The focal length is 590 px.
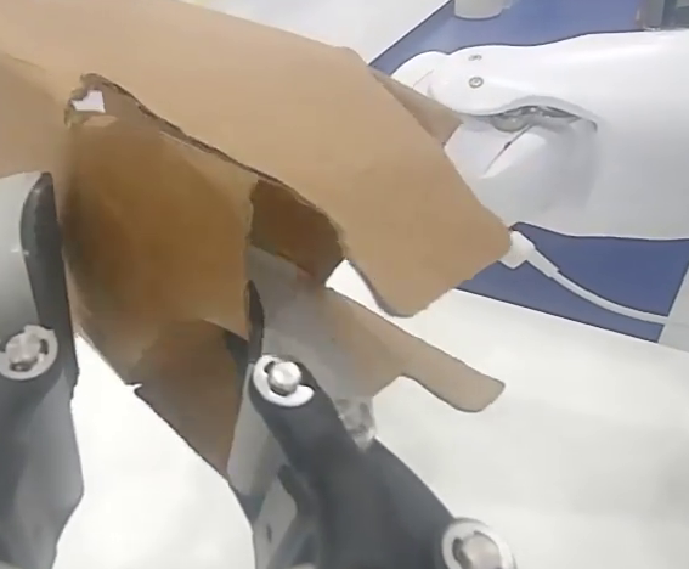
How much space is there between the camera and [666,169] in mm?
324

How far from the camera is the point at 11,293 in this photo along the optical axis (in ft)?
0.286

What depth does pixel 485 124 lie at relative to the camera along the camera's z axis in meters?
0.323

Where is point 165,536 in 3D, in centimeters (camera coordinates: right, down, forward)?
(-13.7, 20.2, 45.4)

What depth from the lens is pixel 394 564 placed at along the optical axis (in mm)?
73

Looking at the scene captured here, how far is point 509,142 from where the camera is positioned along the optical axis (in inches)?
12.85

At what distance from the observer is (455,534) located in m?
0.079

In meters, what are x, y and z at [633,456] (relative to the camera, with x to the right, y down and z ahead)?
(0.222, 0.135, 0.546)

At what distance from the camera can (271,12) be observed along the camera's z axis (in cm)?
377.7

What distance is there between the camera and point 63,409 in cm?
8.1

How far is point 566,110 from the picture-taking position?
310 mm

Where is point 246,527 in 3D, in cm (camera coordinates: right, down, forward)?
(-7.5, 19.1, 46.8)
